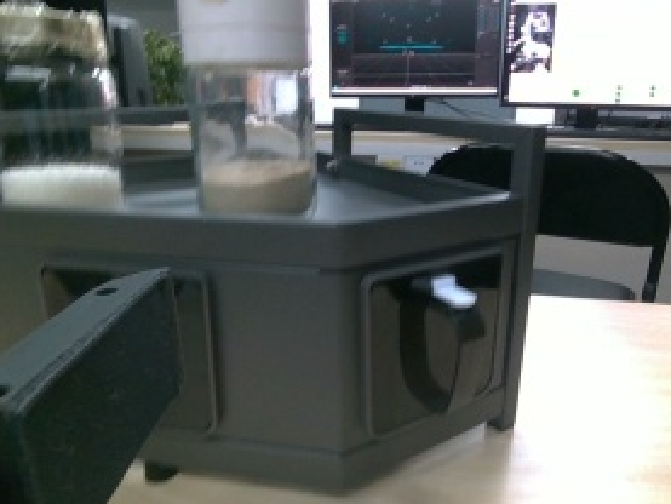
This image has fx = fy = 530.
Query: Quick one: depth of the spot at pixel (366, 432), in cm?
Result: 22 centimeters
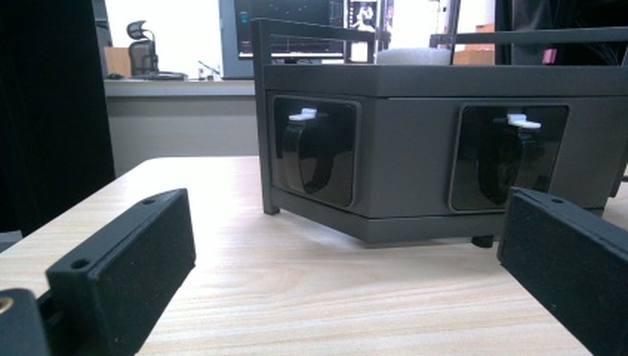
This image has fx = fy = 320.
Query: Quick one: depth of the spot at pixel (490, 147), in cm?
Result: 24 centimeters
